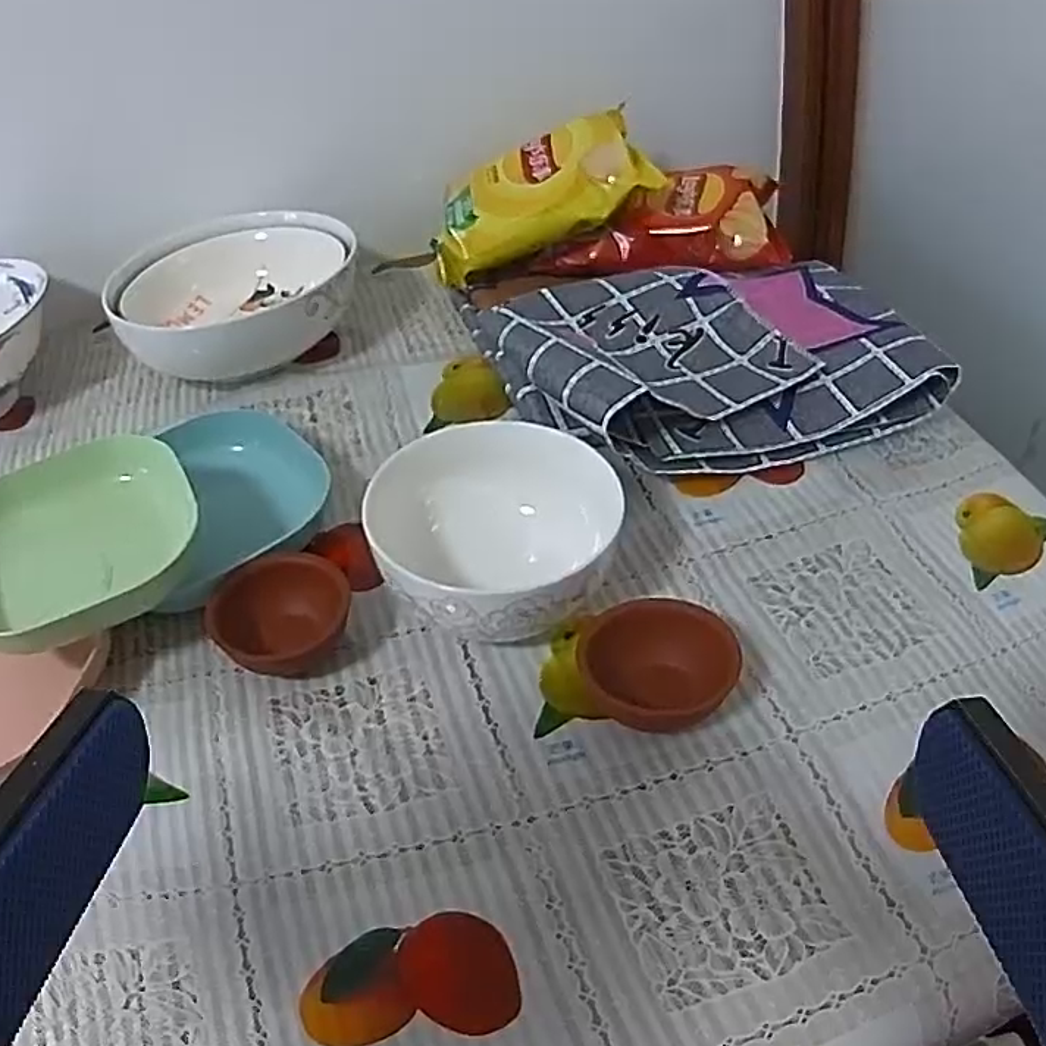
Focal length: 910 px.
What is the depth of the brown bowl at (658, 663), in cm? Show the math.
True span ≈ 7.2 cm
Opposite edges: (576, 664), (741, 664)
Span in pixels = 741 − 576 = 165 px
Distance from the camera = focal length × true span ÷ span in pixels = 910 × 7.2 ÷ 165 = 39.7 cm
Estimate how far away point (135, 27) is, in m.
0.605
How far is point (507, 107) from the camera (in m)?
0.740
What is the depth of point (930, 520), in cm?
47.8
